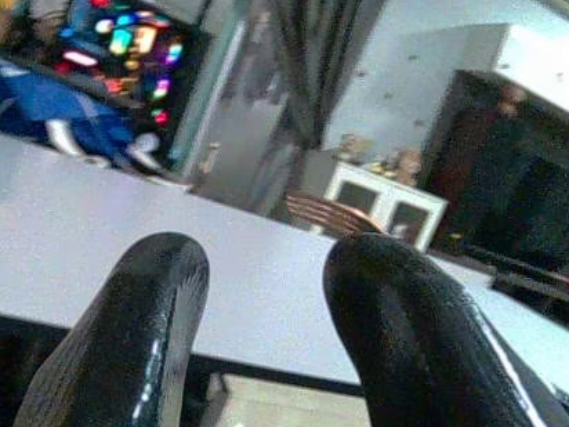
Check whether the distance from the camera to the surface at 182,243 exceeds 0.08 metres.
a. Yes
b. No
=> a
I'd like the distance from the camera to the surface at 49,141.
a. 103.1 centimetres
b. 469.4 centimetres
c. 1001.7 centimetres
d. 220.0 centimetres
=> a
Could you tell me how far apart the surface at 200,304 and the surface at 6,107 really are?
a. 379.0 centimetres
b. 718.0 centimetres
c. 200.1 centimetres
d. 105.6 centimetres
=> d
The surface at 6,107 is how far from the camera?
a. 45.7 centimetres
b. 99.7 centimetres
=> b
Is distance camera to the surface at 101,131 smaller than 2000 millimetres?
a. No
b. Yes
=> b
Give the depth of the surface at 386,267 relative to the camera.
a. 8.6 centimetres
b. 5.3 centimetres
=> a
